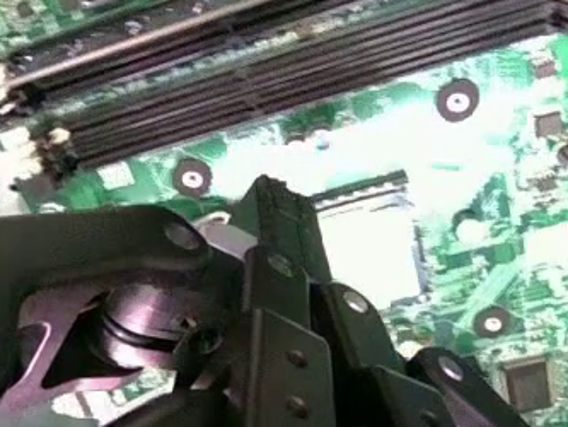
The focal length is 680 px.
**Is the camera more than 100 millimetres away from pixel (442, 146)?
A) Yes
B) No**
A) Yes

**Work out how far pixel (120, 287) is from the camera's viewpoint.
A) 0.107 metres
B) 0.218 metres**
A) 0.107 metres

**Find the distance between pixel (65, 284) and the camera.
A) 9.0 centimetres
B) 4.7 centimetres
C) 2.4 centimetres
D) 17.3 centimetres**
A) 9.0 centimetres

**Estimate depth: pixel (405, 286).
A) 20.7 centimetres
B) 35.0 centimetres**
A) 20.7 centimetres

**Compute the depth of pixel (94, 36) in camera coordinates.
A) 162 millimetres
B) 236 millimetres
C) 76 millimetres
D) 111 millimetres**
A) 162 millimetres

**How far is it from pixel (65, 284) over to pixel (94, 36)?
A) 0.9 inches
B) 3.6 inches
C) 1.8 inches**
B) 3.6 inches

